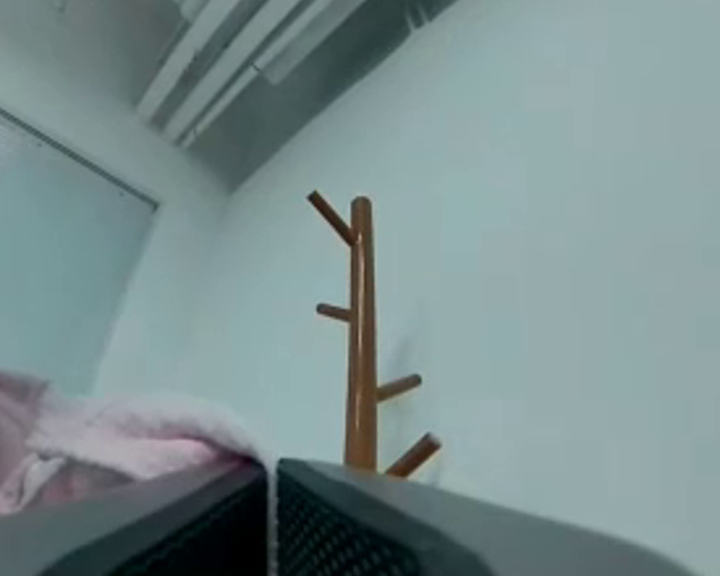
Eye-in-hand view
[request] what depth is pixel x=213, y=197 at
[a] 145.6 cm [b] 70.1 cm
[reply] a
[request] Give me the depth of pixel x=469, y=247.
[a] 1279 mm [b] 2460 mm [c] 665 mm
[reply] c
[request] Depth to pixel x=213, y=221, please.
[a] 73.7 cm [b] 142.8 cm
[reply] b
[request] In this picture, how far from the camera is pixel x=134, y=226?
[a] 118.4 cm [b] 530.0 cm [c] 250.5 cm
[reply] a
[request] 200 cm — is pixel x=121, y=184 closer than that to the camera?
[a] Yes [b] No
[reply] a
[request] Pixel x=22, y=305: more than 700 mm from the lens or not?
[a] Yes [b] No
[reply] a
